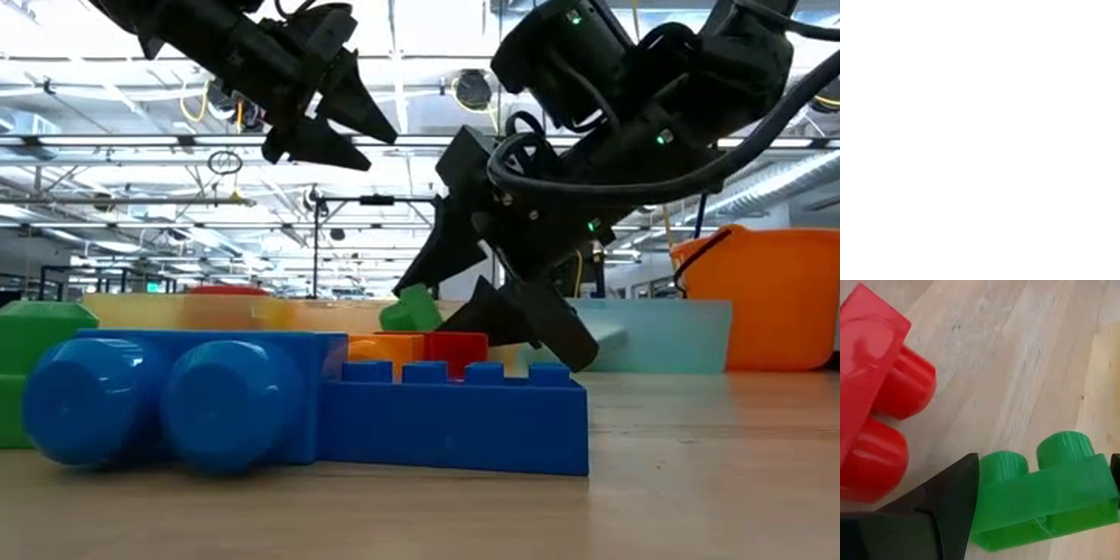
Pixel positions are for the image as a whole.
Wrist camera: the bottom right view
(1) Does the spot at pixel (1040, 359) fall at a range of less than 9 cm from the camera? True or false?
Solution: false
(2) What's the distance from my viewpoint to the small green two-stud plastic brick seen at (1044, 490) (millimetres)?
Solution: 89 mm
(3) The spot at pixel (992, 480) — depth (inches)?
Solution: 3.9 in
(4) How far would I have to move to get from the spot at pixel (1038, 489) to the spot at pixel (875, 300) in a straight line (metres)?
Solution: 0.082 m
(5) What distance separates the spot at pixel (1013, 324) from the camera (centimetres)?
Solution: 16.0 cm
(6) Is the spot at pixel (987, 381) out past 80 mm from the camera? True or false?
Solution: true
